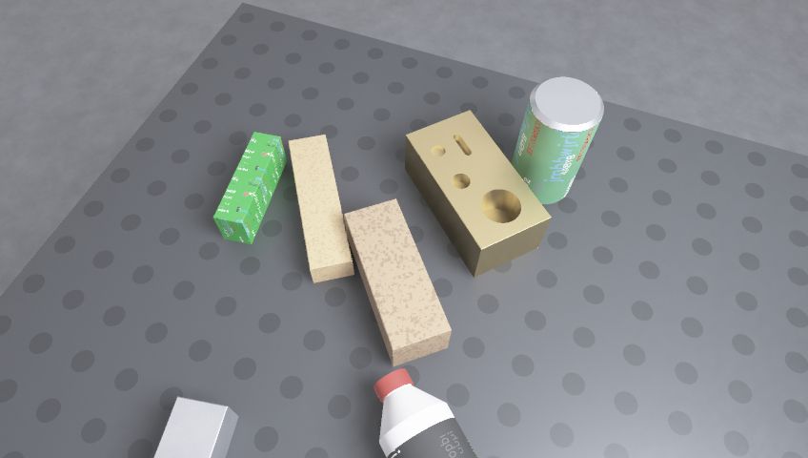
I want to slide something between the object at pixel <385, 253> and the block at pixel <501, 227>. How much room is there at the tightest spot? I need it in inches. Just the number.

1.5

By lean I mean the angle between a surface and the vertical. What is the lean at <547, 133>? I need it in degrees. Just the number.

0

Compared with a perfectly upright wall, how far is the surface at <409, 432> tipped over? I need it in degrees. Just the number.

72

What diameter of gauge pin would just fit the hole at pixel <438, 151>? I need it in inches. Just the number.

0.6

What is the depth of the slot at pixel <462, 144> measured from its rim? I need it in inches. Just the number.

0.4

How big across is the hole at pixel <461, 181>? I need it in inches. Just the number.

0.7

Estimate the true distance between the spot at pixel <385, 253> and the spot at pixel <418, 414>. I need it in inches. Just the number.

5.8

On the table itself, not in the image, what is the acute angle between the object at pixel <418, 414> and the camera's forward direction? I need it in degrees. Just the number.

29

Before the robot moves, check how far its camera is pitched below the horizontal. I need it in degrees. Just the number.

59

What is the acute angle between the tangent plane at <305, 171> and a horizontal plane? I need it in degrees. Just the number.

0

